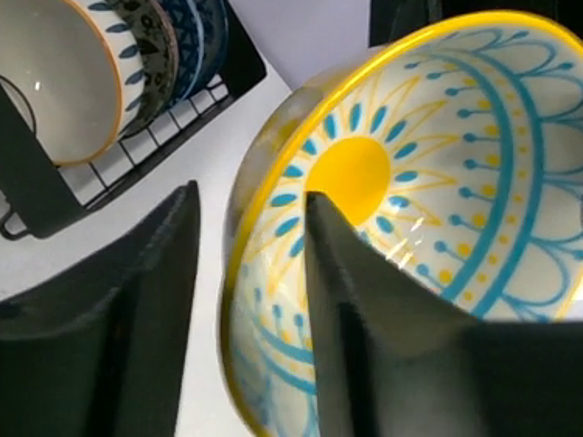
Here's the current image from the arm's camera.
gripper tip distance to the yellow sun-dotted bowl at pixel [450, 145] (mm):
67
